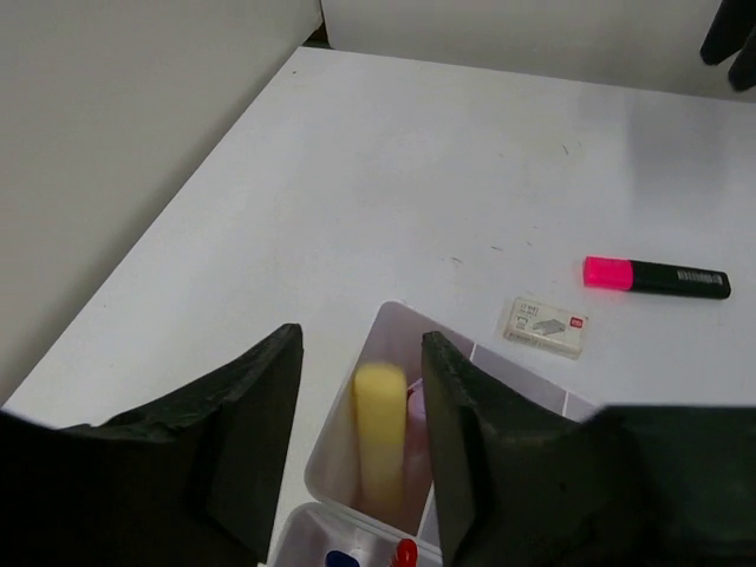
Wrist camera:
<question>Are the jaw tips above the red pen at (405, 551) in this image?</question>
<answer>yes</answer>
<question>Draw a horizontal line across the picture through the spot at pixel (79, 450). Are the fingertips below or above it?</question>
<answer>above</answer>
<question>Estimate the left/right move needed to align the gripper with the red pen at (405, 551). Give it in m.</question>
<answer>right by 0.017 m</answer>
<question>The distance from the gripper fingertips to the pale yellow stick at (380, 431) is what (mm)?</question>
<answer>about 65 mm</answer>
